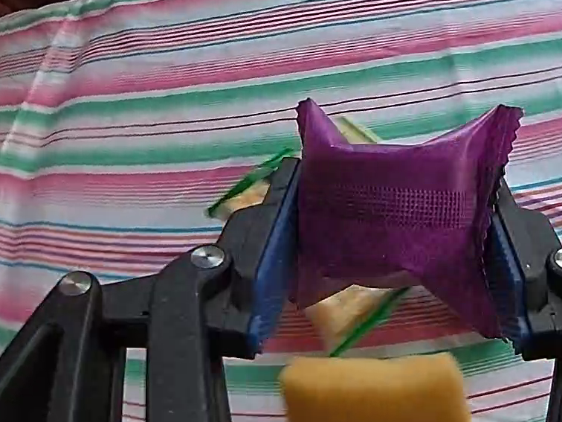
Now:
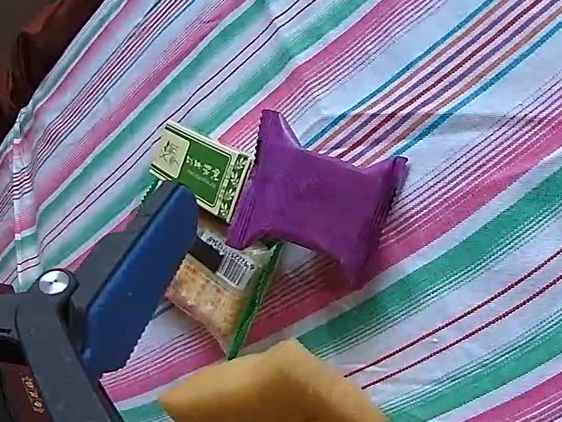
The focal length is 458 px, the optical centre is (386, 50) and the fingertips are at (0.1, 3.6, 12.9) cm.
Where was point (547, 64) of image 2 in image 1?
out of view
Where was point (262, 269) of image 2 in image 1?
[406, 285]
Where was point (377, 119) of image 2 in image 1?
[538, 204]
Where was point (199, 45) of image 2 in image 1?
[368, 62]
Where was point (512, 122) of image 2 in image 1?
out of view
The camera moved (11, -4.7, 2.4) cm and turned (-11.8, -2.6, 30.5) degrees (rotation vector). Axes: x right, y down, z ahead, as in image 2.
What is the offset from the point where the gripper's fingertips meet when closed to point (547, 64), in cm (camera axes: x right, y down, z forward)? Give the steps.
Match in image 1: out of view, so can't triangulate
Estimated depth ≈ 17.4 cm
Right of the camera ≈ 6.4 cm
Down from the camera ≈ 0.6 cm
Offset = (right, down, depth) − fingertips = (6.4, 0.6, 17.4) − (0.1, 3.6, 12.9) = (6.3, -3.0, 4.5) cm
Between the fingers? no
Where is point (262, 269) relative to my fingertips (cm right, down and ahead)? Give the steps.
Match in image 1: (406, 285)
Lens distortion: too large to triangulate
Estimated depth ≈ 17.3 cm
Right of the camera ≈ -5.2 cm
Down from the camera ≈ 9.2 cm
Offset = (right, down, depth) − fingertips = (-5.2, 9.2, 17.3) − (0.1, 3.6, 12.9) = (-5.3, 5.6, 4.4) cm
Between the fingers? no
